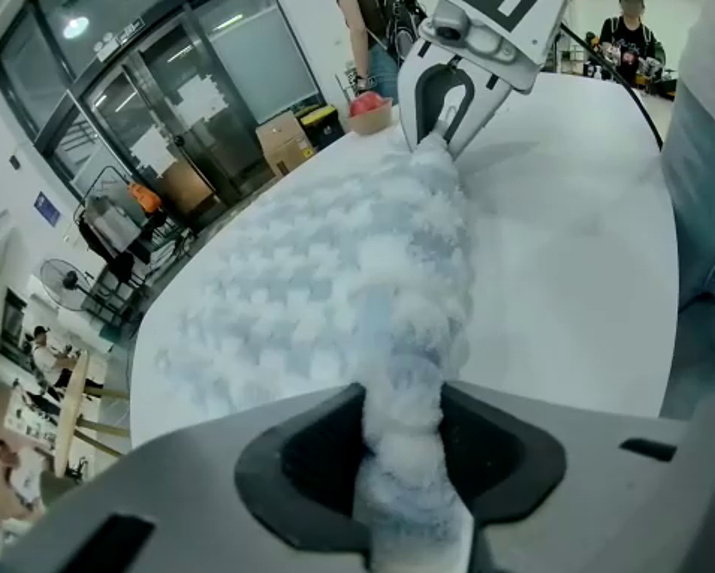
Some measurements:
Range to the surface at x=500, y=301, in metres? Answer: That's 0.133 metres.
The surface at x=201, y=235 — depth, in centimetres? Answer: 299.9 centimetres from the camera.
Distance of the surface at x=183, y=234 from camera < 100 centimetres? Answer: No.
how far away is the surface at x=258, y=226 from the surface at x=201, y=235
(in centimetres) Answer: Somewhere around 347.5 centimetres.
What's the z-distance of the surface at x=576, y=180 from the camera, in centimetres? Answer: Roughly 15.3 centimetres from the viewpoint.
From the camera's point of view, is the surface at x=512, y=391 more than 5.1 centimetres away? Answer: Yes.
